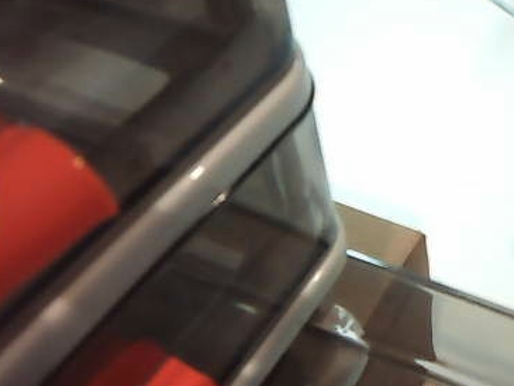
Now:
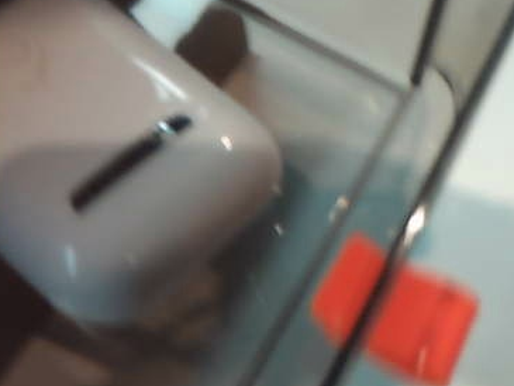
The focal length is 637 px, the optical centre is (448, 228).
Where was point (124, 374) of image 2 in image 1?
out of view
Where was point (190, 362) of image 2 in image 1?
out of view
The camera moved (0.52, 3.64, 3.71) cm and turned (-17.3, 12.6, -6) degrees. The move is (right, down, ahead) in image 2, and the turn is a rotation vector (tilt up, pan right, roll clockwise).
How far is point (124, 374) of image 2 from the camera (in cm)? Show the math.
In image 1: out of view, so can't triangulate
Depth ≈ 19.8 cm
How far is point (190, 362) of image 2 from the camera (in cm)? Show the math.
In image 1: out of view, so can't triangulate
Depth ≈ 20.3 cm
